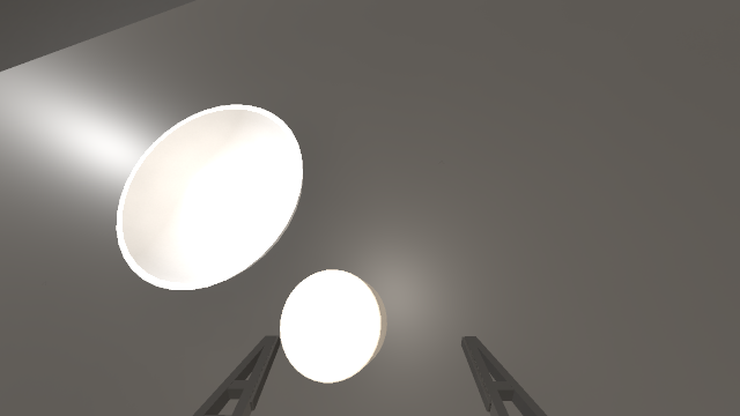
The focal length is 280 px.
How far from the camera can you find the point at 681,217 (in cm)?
11.9

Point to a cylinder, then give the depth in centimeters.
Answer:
(332, 326), 10.8 centimeters

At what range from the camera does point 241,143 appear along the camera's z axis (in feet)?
0.537

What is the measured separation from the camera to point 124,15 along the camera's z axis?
5.726 ft

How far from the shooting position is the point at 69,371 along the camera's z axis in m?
0.142

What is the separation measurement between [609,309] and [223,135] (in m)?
0.203

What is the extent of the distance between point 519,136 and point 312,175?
111 millimetres

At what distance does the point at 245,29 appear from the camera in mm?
214

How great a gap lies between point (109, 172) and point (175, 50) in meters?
0.107

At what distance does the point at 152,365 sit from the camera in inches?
5.34

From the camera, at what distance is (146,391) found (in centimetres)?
13.2

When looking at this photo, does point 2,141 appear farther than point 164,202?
Yes

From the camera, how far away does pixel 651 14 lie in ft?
0.517

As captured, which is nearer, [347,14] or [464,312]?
[464,312]

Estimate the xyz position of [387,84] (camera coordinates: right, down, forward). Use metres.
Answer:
(0.011, -0.075, 0.172)

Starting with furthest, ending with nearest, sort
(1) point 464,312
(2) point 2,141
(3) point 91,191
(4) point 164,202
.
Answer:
1. (2) point 2,141
2. (3) point 91,191
3. (4) point 164,202
4. (1) point 464,312

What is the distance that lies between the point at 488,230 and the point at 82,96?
306 millimetres

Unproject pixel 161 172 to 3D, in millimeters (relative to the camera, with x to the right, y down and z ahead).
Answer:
(-115, -19, 156)

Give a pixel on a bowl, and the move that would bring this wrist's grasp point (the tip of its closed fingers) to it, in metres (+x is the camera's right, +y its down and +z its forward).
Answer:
(209, 198), offset (-0.090, -0.057, 0.049)
